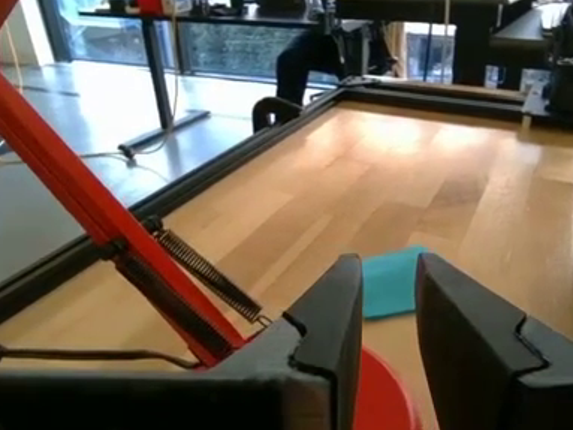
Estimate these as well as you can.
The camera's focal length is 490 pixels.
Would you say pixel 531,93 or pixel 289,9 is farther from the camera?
pixel 289,9

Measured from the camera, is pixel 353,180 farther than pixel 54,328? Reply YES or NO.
YES

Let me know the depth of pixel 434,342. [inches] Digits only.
3

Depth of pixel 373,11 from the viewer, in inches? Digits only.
43

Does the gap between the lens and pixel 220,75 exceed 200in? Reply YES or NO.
NO

